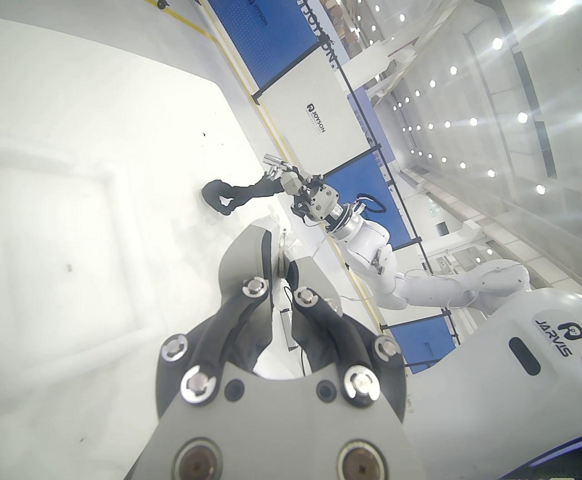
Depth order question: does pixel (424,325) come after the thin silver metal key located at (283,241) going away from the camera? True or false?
True
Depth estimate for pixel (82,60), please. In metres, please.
~0.34 metres
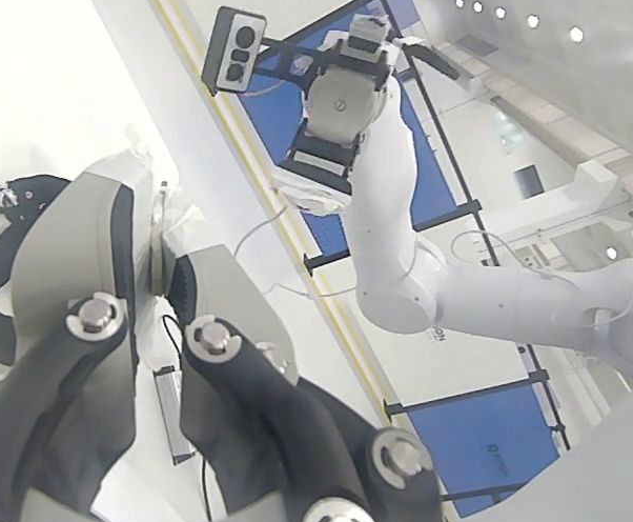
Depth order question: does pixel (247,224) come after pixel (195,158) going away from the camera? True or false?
True
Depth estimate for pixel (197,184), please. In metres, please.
~2.61 metres
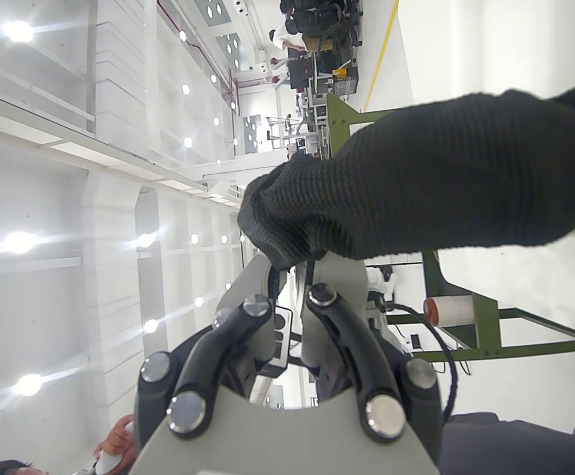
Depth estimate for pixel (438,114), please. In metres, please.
~0.10 metres
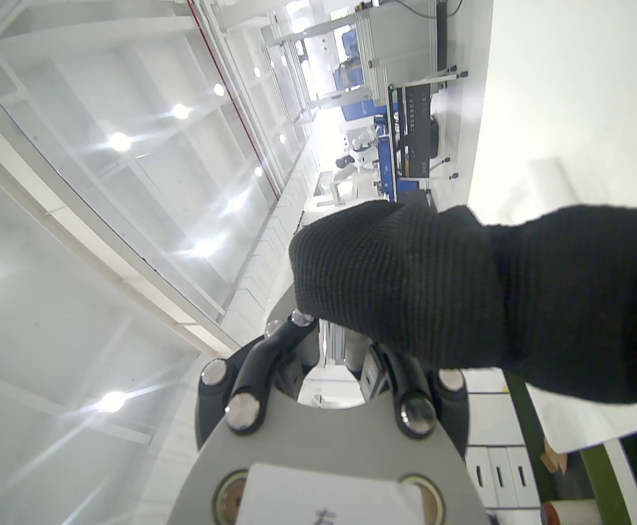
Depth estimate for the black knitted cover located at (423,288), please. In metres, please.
~0.08 metres
